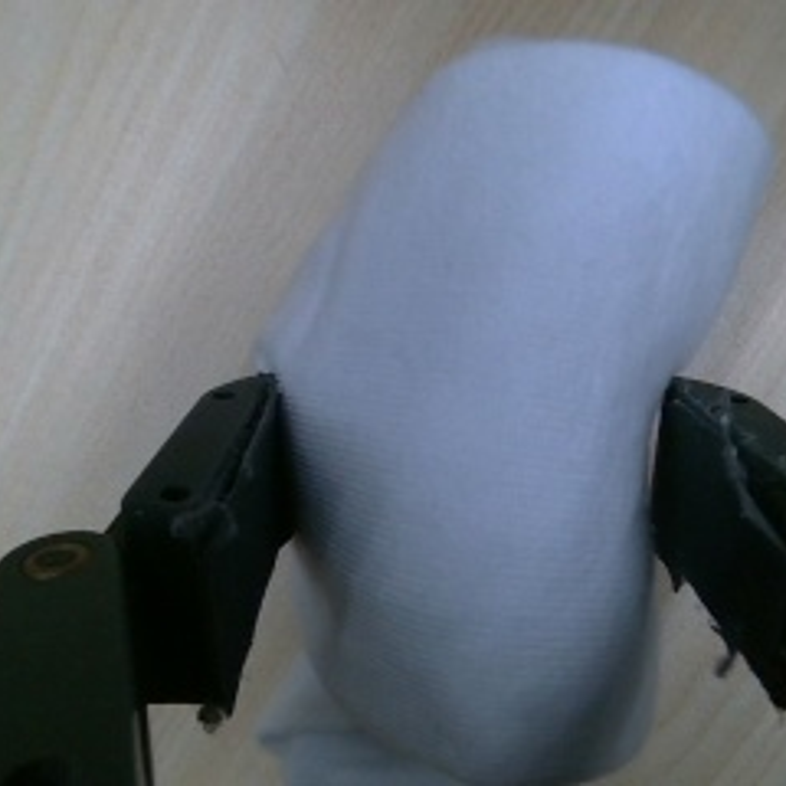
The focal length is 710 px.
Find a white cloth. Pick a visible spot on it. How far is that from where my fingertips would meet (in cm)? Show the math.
Where the fingertips would meet: at (470, 440), depth ≈ 11.4 cm
White cloth: at (492, 319), depth ≈ 8.6 cm
Ahead = object depth − fingertip depth = 8.6 − 11.4 = -2.8 cm
Right of the fingertips ≈ 0.0 cm
Down from the fingertips ≈ -1.6 cm
Distance = √(ahead² + right² + down²) = √((-2.8)² + 0.0² + (-1.6)²) = 3.2 cm
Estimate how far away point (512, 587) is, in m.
0.09
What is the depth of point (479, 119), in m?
0.09
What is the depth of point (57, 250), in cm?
13.5
